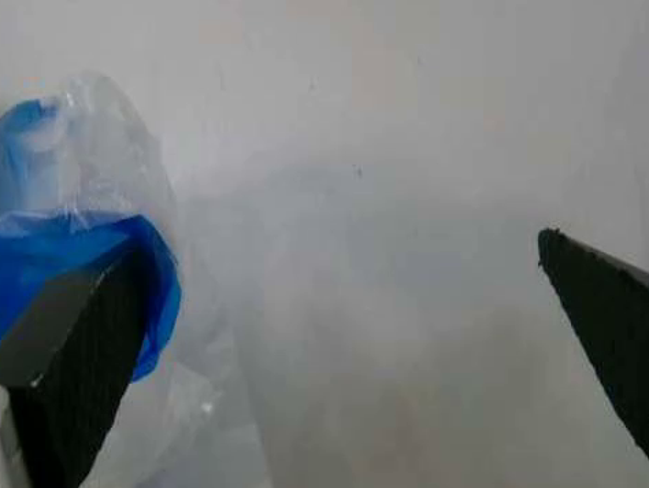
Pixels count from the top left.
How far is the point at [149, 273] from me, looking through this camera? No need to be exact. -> ~114 mm
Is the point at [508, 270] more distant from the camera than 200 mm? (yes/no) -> Yes
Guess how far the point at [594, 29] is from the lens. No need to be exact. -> ~244 mm
